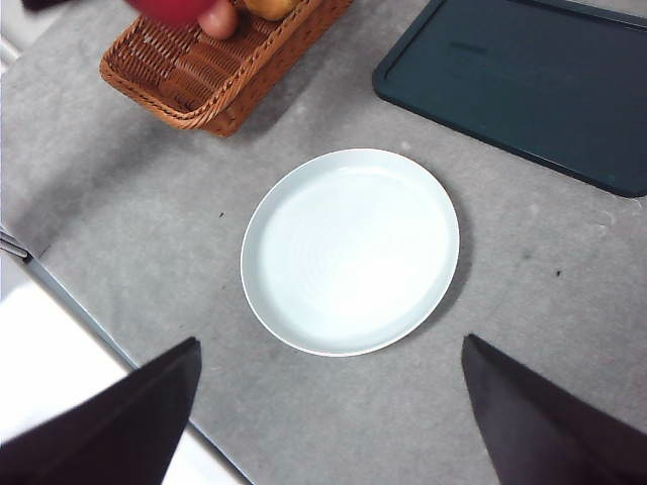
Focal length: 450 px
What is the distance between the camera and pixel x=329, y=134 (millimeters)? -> 449 millimeters.
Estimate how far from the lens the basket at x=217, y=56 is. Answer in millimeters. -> 533 millimeters.
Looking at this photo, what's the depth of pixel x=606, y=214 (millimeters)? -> 340 millimeters.
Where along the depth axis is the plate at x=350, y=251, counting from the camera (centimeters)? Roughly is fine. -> 39 centimeters.
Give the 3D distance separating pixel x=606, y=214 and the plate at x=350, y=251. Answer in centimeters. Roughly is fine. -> 20 centimeters.
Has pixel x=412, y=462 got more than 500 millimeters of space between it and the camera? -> Nope.
